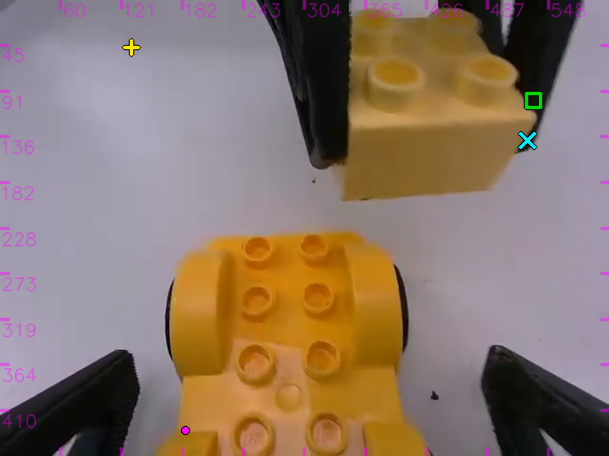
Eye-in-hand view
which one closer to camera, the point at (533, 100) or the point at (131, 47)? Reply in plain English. Checking the point at (533, 100) against the point at (131, 47), the one with less depth is the point at (533, 100).
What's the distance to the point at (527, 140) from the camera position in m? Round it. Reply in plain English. The point at (527, 140) appears at a camera distance of 0.07 m.
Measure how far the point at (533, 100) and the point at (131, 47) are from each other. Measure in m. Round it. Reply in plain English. The distance from the point at (533, 100) to the point at (131, 47) is 0.24 m.
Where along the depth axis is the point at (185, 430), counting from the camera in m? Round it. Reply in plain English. The point at (185, 430) sits 0.08 m from the camera.
